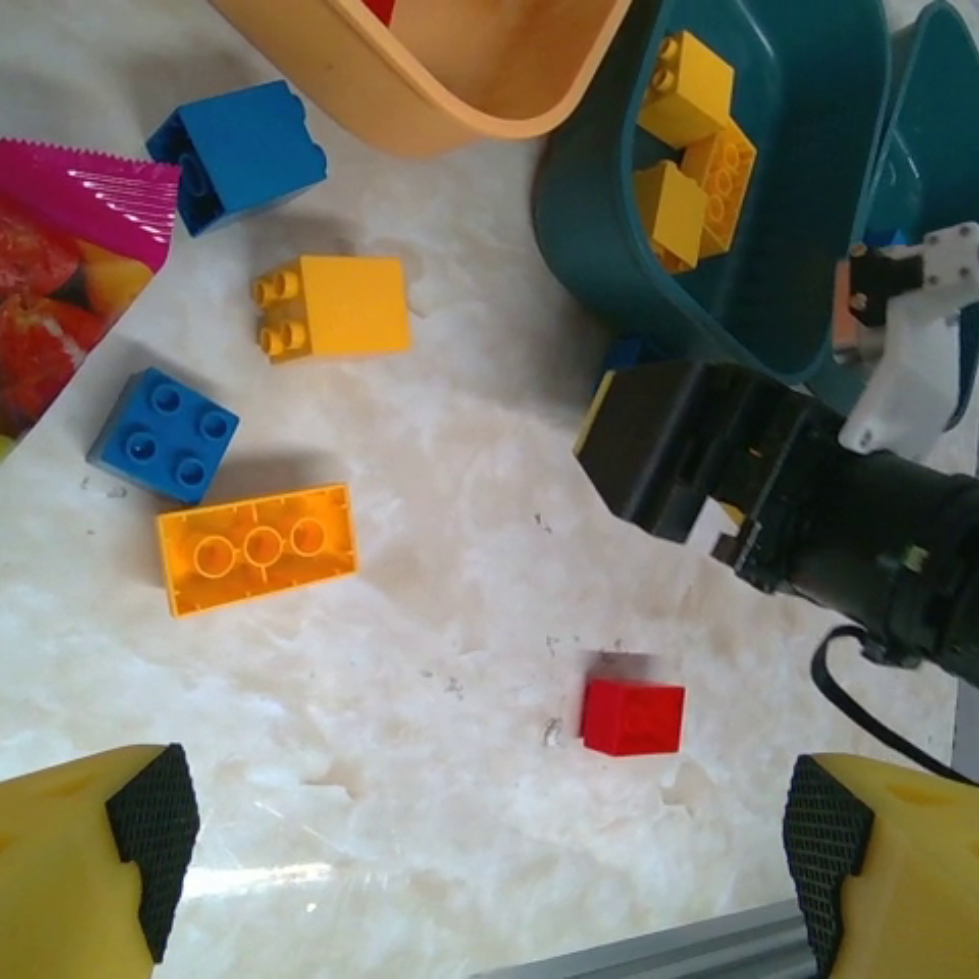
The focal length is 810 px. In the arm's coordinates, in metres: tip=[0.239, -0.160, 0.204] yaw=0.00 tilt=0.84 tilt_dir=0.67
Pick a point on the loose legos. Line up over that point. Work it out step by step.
Loose legos: pixel (258, 547)
Going straight down, the gripper lands at: (68, 617)
Error right in the image ≈ 0.052 m
Error up in the image ≈ 0.020 m
Image right, in the arm's axes = (cos(yaw), sin(yaw)) = (cos(0.00), sin(0.00)) = (1.000, 0.000)
Image up, in the arm's axes = (-sin(yaw), cos(yaw)) = (0.000, 1.000)
Move = error right × image right + error up × image up = 0.052 × (1.000, 0.000) + 0.020 × (0.000, 1.000) = (0.052, 0.020) m
Goal = tip + move = (0.239, -0.160) + (0.052, 0.020) = (0.291, -0.140) m
Distance to move = √(0.052² + 0.020²) = 0.056 m
Lined up before moving (within 0.02 m)? 0.056 ≥ 0.02, so no
